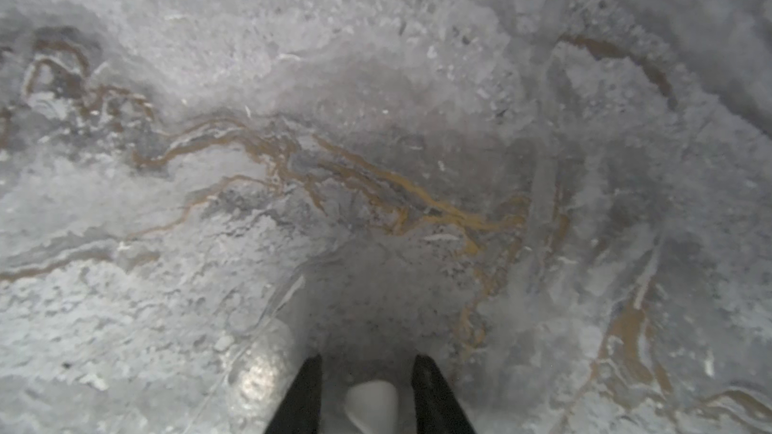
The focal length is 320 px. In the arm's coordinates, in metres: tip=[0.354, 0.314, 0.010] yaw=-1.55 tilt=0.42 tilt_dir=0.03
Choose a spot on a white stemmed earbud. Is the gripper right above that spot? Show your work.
White stemmed earbud: at (371, 400)
Spot straight below the gripper: (365, 369)
Offset right in the picture ≈ 0.002 m
Offset up in the picture ≈ -0.008 m
Picture right, in the arm's axes = (cos(yaw), sin(yaw)) = (cos(-1.55), sin(-1.55)) = (0.021, -1.000)
Picture up, in the arm's axes = (-sin(yaw), cos(yaw)) = (1.000, 0.021)
Move = offset right × picture right + offset up × picture up = 0.002 × (0.021, -1.000) + (-0.008) × (1.000, 0.021) = (-0.008, -0.002) m
Target = tip + move = (0.354, 0.314) + (-0.008, -0.002) = (0.346, 0.312) m
Length of the move = √((-0.008)² + (-0.002)²) = 0.008 m
Lined up (within 0.02 m)? 0.008 < 0.02, so yes
